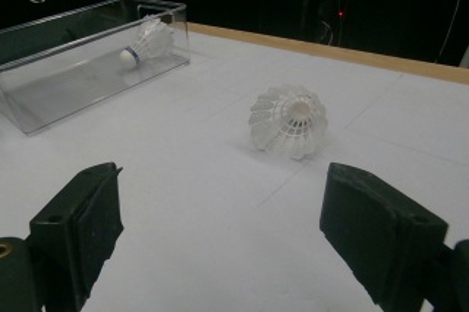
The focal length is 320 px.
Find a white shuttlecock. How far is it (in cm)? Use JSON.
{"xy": [287, 120], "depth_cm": 26.0}
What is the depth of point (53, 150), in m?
0.32
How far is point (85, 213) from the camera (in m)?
0.07
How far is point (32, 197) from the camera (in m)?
0.27
